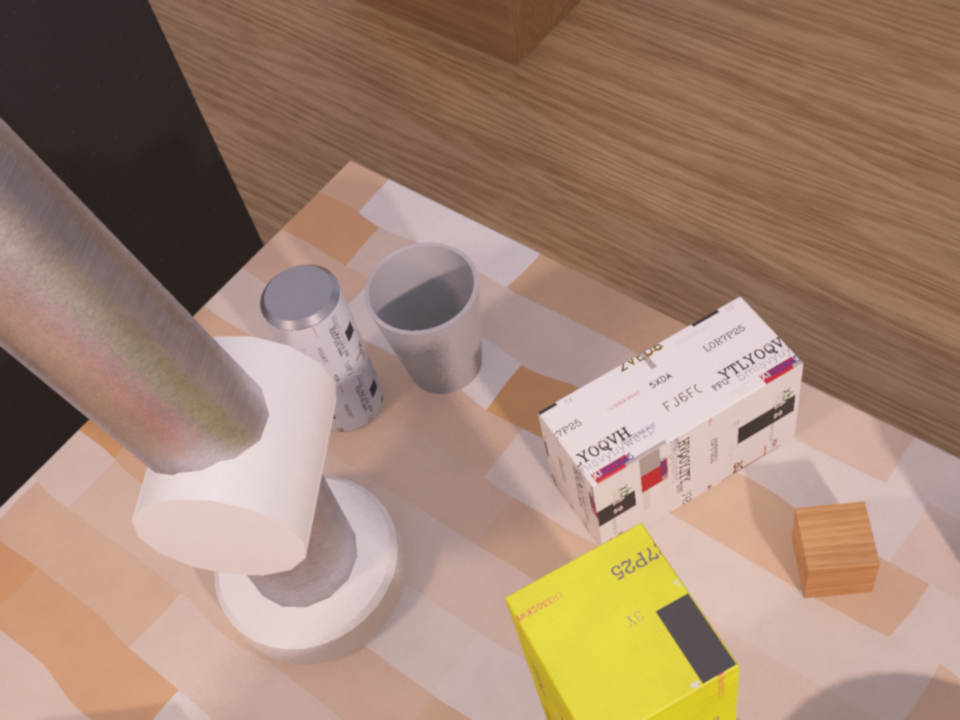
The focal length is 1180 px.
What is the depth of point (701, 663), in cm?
51.0
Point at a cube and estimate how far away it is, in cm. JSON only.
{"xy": [835, 549], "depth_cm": 70.3}
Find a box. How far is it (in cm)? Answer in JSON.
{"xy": [673, 421], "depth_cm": 71.2}
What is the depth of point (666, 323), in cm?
86.5
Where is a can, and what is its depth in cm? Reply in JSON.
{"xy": [326, 337], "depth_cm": 76.2}
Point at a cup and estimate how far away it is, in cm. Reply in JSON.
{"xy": [428, 302], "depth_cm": 86.2}
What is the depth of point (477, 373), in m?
0.864
